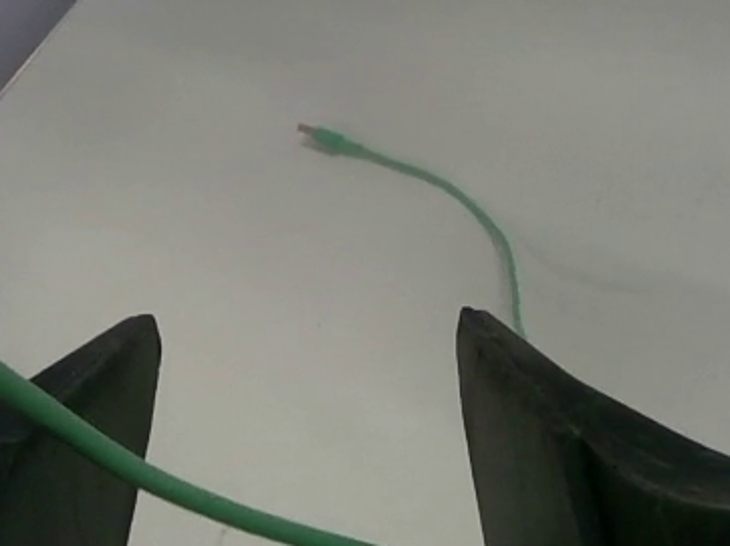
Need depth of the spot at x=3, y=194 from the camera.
0.58 m
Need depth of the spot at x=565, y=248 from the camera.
0.37 m
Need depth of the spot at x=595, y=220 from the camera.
0.37 m
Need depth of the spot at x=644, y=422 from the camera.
0.10 m
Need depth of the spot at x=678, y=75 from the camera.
0.39 m
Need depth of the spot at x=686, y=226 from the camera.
0.35 m
